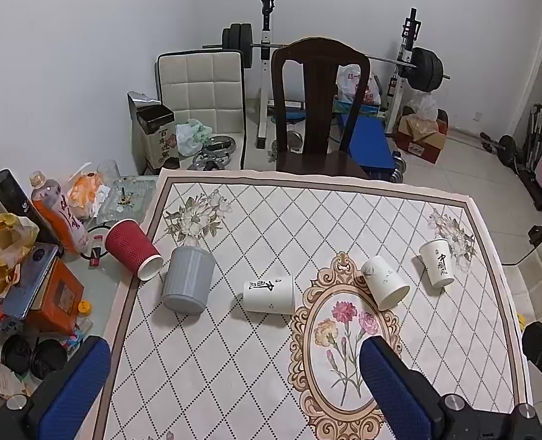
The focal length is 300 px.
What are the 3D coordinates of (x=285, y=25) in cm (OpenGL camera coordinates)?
(14.5, 140.4, -186.4)

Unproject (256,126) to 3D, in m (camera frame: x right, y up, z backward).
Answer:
(-0.098, 0.716, -2.236)

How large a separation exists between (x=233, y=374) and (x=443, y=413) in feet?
1.46

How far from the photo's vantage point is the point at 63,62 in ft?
1.90

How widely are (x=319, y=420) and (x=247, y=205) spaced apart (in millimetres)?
477

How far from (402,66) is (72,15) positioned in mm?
1996

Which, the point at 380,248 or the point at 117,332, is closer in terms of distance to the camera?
the point at 117,332

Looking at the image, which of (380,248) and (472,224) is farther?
(472,224)

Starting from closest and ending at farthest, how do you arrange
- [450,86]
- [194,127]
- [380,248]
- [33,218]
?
[33,218], [380,248], [194,127], [450,86]

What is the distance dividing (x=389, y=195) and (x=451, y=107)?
2260mm

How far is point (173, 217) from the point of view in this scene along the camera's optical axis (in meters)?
0.66

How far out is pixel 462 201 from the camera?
2.514 ft

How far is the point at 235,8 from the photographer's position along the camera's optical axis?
174.9 cm

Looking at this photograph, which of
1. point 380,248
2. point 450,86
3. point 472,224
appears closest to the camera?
point 380,248

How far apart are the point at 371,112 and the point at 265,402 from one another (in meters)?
2.04

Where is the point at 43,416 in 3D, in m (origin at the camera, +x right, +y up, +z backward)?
(-0.062, -0.054, -0.053)

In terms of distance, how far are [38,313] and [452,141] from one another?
306.1cm

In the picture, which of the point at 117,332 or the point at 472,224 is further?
the point at 472,224

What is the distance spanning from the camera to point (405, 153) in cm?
214.8

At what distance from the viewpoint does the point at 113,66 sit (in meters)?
0.84

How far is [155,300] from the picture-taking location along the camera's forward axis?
525mm

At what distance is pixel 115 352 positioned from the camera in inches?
17.68

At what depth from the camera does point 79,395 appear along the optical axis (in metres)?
0.07
